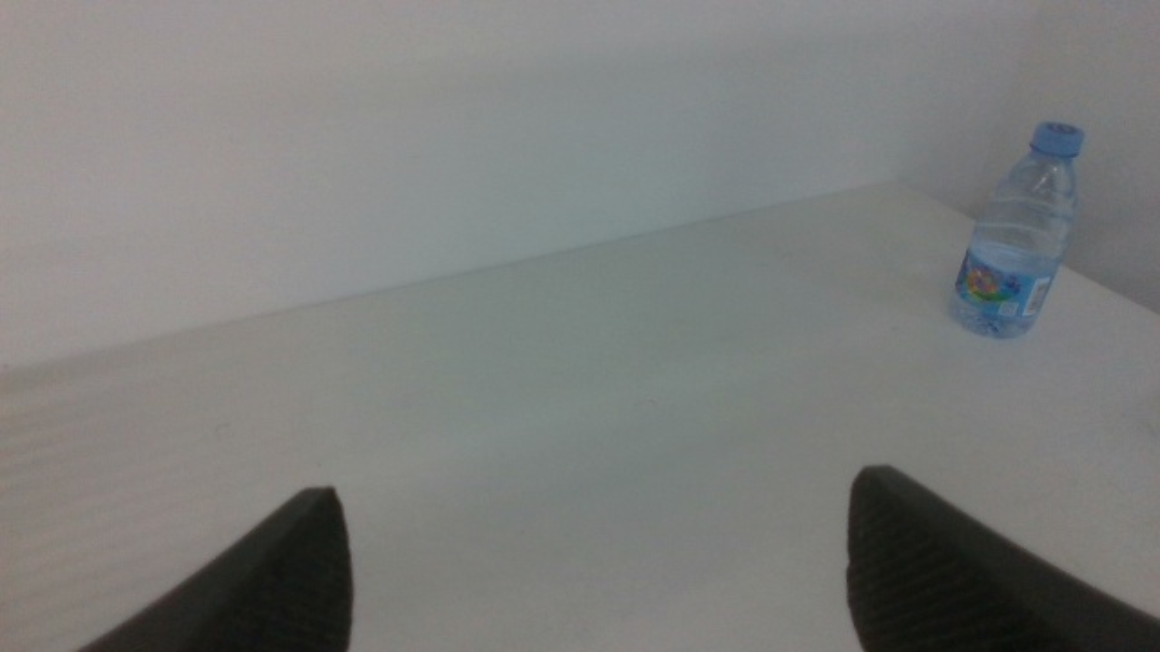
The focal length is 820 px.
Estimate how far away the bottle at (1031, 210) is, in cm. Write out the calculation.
True size ≈ 16.4 cm
Endpoints: (981, 333), (1067, 125)
Size in pixels = √((1067 − 981)² + (333 − 125)²) = 225 px
Depth = focal length × true size ÷ size in pixels = 820 × 16.4 ÷ 225 = 59.8 cm
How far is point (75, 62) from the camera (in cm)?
48.6
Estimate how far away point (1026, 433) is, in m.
0.564
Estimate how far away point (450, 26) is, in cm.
58.2
